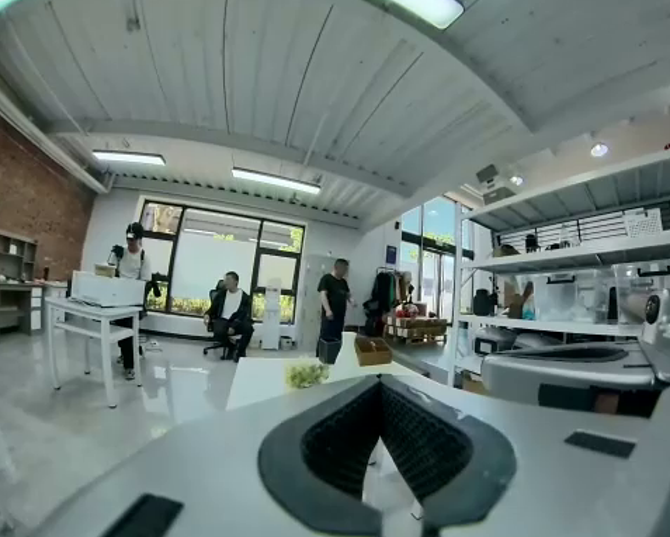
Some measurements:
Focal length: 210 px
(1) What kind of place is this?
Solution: It looks like a bright indoor workshop or studio with big windows, shelves and a shiny pale floor.
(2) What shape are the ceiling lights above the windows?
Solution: They are long, thin rectangles.
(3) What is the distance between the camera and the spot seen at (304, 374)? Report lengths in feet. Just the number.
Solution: 2
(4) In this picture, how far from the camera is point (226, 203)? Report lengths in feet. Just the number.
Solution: 13
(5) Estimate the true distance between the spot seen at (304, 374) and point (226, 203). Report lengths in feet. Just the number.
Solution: 14
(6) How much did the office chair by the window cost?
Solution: I can't tell the chair's price from a photo.
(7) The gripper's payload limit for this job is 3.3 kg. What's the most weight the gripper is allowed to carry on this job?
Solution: The payload limit is 3.3 kg.
